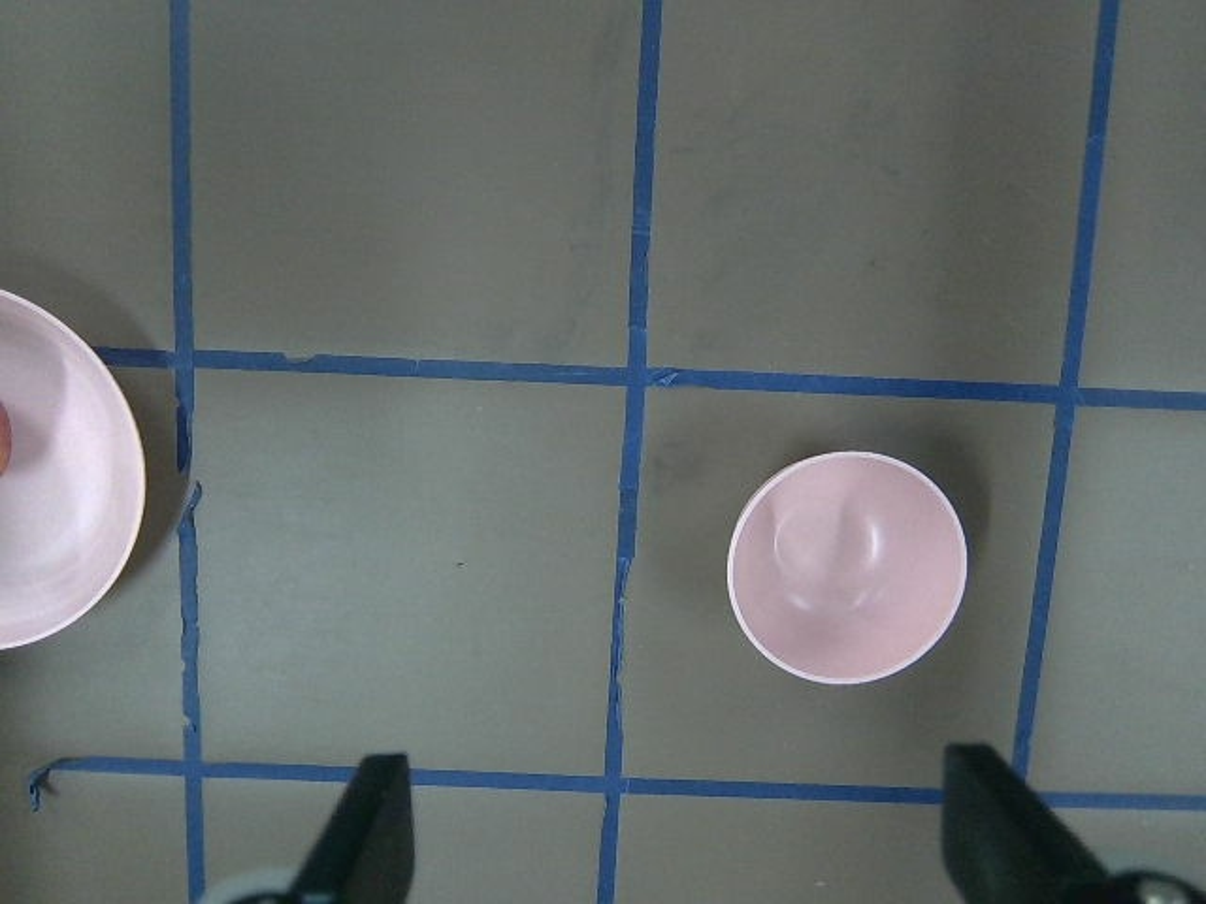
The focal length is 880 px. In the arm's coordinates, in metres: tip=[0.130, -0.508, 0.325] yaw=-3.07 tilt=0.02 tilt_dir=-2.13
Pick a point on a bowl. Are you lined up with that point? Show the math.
Bowl: pixel (848, 550)
Spot straight below the gripper: (625, 508)
Gap right in the picture ≈ 0.126 m
Gap up in the picture ≈ -0.028 m
Picture right, in the arm's axes = (cos(yaw), sin(yaw)) = (cos(-3.07), sin(-3.07)) = (-0.997, -0.072)
Picture up, in the arm's axes = (-sin(yaw), cos(yaw)) = (0.072, -0.997)
Move = gap right × picture right + gap up × picture up = 0.126 × (-0.997, -0.072) + (-0.028) × (0.072, -0.997) = (-0.128, 0.019) m
New position = tip + move = (0.130, -0.508) + (-0.128, 0.019) = (0.002, -0.489) m
Distance to move = √((-0.128)² + 0.019²) = 0.129 m
Lined up (within 0.02 m)? 0.129 ≥ 0.02, so no
